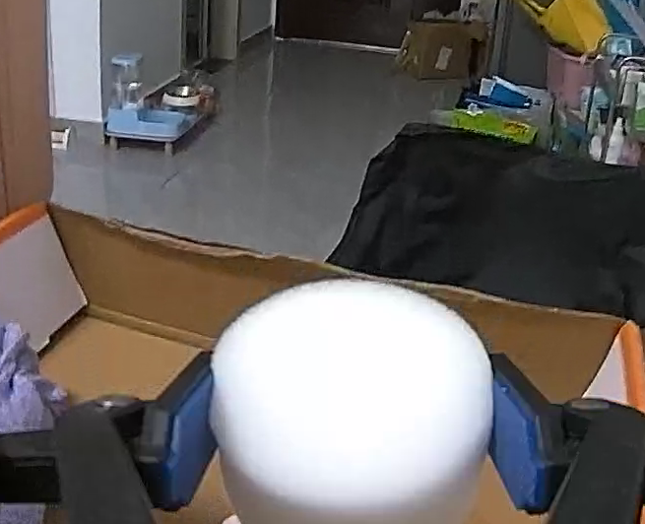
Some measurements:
Q: what depth is the white foam cylinder at pixel (x=352, y=407) at
A: 0.11 m
Q: Is the separation between the spot at (x=191, y=37) and the camera under 2 m? Answer yes or no.
A: no
Q: Estimate depth: the spot at (x=192, y=68).
A: 3.63 m
Q: In this picture, how far from the camera is the spot at (x=6, y=182)?
A: 0.43 m
Q: Identify whichever of the spot at (x=421, y=401) and the spot at (x=448, y=175) lies farther from the camera.
A: the spot at (x=448, y=175)
Q: Estimate depth: the spot at (x=301, y=75).
A: 3.89 m
Q: Say the depth of the spot at (x=198, y=79).
A: 3.56 m
Q: what is distance between the spot at (x=192, y=68) and the spot at (x=448, y=175)
A: 2.79 m
